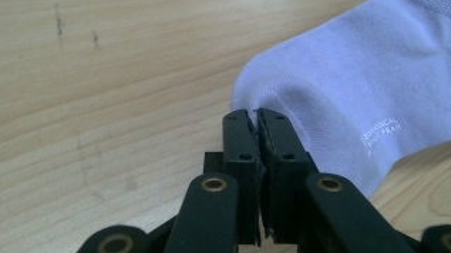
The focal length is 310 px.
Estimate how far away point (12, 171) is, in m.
0.154
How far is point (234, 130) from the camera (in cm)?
9.2
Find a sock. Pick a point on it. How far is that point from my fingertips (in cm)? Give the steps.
Where the fingertips would meet: at (247, 138), depth ≈ 11.4 cm
Sock: at (394, 81), depth ≈ 15.1 cm
Forward = object depth - fingertip depth = 15.1 - 11.4 = 3.7 cm
Right of the fingertips ≈ 7.6 cm
Down from the fingertips ≈ -2.5 cm
Straight-line distance = sqrt(forward^2 + right^2 + down^2) = sqrt(3.7^2 + 7.6^2 + (-2.5)^2) = 8.8 cm
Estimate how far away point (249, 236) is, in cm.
7.9
